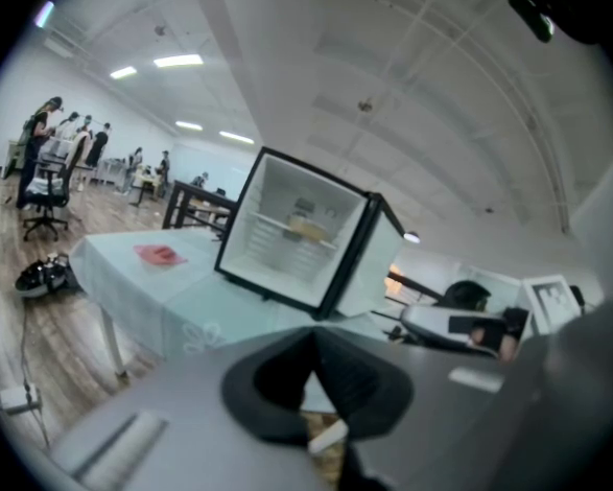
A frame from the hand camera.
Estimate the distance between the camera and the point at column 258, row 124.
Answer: Approx. 1.7 m.
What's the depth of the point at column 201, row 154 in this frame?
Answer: Approx. 3.8 m.
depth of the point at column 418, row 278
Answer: Approx. 4.0 m.
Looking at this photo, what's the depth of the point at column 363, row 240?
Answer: Approx. 0.5 m.
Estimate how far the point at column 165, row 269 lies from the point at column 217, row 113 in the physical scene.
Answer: Approx. 4.7 m.
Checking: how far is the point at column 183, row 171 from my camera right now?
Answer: Approx. 3.8 m.
